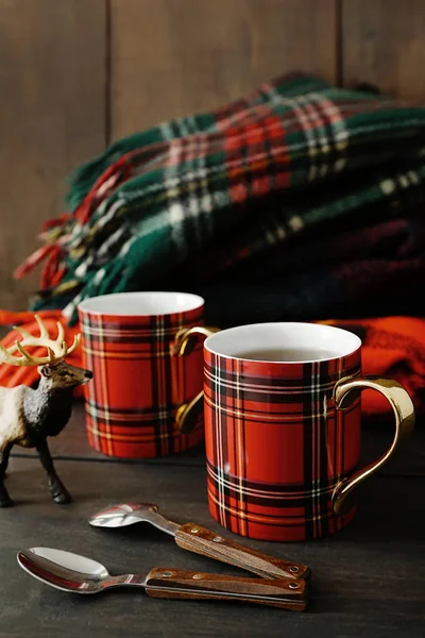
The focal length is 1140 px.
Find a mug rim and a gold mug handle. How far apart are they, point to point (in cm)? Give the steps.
Mug rim: at (281, 324), depth: about 65.2 cm
Gold mug handle: at (401, 427), depth: about 55.8 cm
Difference across the image: about 7.3 cm
Depth difference = 65.2 - 55.8 = 9.4 cm
Straight-line distance = sqrt(difference across the image^2 + depth difference^2) = sqrt(7.3^2 + 9.4^2) = 11.9 cm
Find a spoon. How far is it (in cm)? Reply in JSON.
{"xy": [157, 580], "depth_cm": 53.8}
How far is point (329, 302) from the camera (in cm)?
81.4
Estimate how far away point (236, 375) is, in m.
0.58
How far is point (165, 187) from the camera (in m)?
0.84
